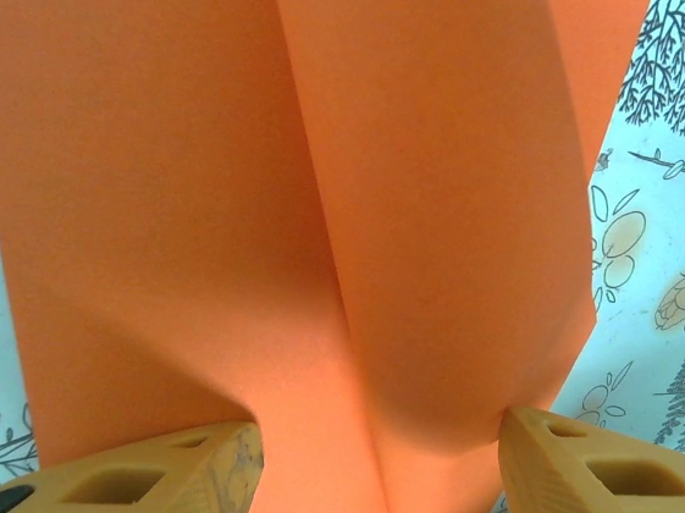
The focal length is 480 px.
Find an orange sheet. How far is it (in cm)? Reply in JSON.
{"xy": [287, 186], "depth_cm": 7.4}
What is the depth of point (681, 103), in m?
0.098
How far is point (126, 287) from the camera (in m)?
0.070
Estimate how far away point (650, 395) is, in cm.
14.6
